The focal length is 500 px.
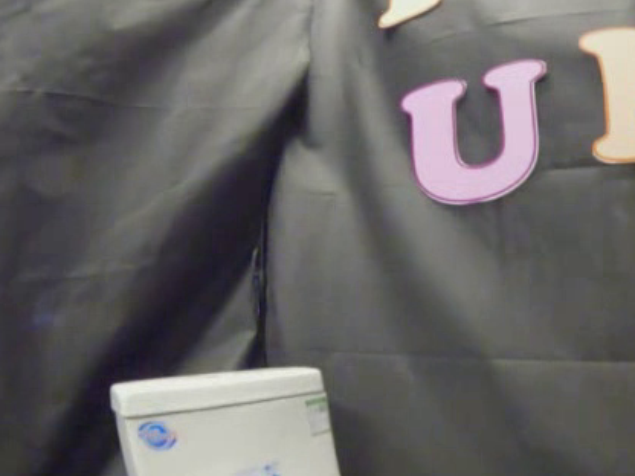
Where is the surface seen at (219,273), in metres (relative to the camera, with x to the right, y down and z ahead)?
(-0.220, 0.075, 1.095)

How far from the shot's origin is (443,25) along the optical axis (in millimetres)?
1022

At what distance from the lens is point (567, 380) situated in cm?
69.2

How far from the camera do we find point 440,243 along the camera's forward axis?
0.898 metres

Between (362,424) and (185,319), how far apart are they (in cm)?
45.1

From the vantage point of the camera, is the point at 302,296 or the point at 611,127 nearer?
the point at 611,127

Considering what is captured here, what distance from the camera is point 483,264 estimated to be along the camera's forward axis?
83.8 centimetres

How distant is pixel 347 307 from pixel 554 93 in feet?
1.997

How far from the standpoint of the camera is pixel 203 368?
1036 mm

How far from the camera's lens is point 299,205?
114.4 cm

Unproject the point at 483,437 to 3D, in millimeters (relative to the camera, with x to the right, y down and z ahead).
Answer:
(275, 400, 774)

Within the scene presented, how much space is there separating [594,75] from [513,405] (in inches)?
27.19

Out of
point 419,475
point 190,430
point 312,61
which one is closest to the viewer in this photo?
point 190,430

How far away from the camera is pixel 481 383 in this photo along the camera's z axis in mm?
796

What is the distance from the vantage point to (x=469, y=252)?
2.821 feet

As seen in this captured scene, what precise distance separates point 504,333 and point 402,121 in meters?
0.553

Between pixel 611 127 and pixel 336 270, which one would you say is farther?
pixel 336 270

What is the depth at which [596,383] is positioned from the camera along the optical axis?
2.156ft

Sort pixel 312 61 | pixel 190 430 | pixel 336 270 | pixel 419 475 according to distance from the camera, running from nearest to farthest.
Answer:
1. pixel 190 430
2. pixel 419 475
3. pixel 336 270
4. pixel 312 61

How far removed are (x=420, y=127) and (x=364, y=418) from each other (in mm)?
670

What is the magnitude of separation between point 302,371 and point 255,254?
39.2 centimetres

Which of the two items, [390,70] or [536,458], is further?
[390,70]

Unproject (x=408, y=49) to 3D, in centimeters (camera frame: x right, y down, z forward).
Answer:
(15.0, -49.3, 107.0)
